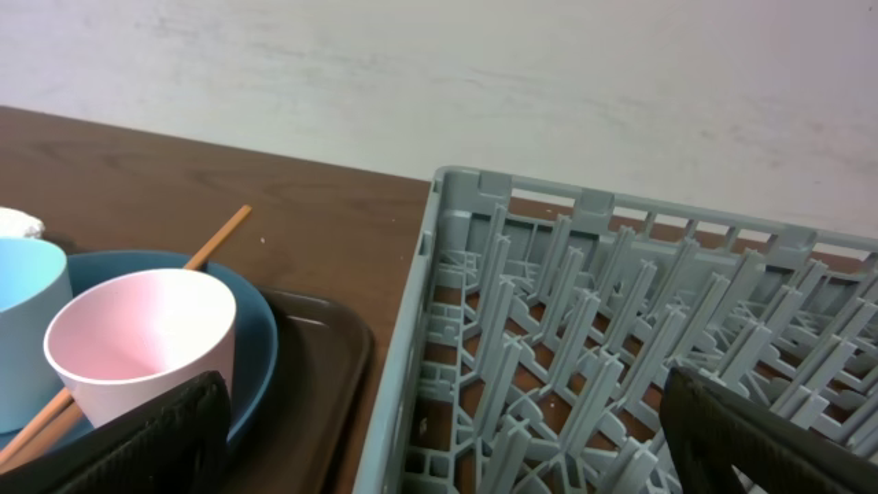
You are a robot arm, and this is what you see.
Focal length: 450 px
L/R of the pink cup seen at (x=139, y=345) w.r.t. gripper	left
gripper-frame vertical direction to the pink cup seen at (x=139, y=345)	down
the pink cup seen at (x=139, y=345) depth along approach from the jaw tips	4.7 in
